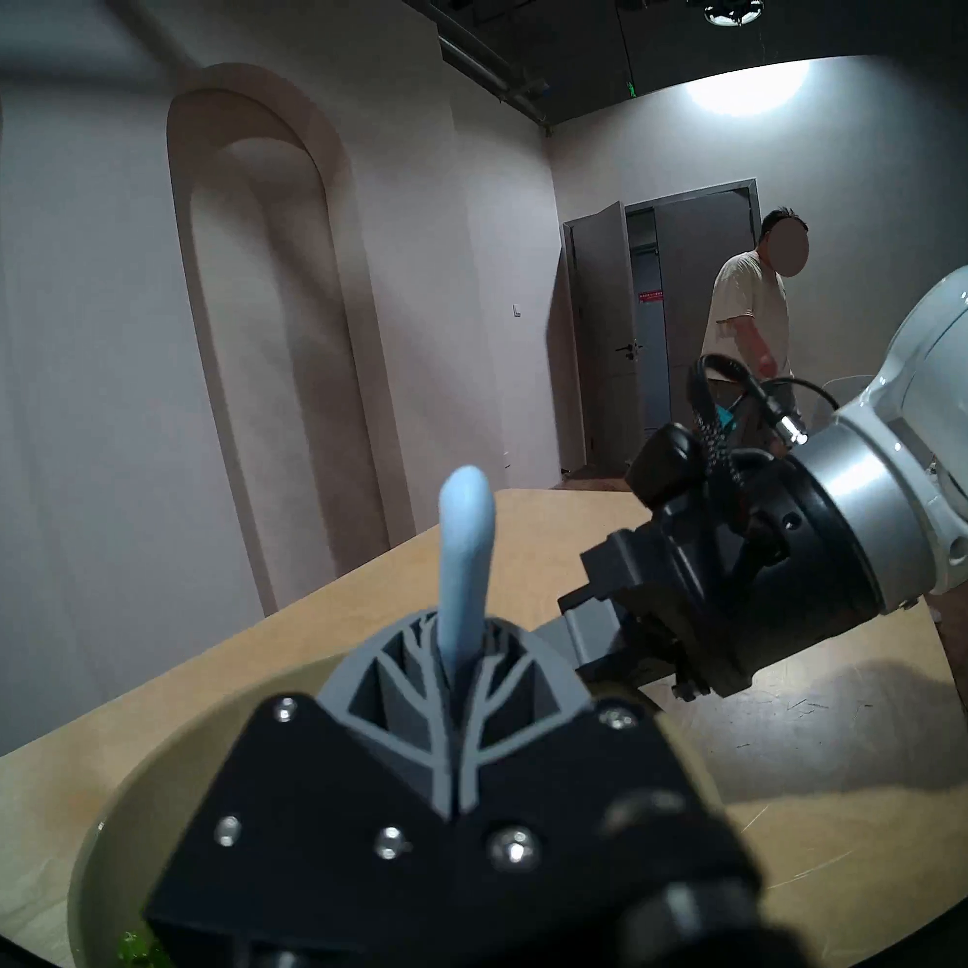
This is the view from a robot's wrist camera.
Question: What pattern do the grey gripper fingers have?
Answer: A branching, tree-like rib pattern

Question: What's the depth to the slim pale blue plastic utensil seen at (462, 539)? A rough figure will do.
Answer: around 0.09 m

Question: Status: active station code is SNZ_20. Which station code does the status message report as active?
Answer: The active station code is SNZ_20.

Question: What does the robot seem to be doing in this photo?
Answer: It seems to be using its gripper to hold a light blue stick-like object over a large round container on a table.

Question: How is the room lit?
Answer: The room is fairly dim, with a bright patch of light high on the back wall.

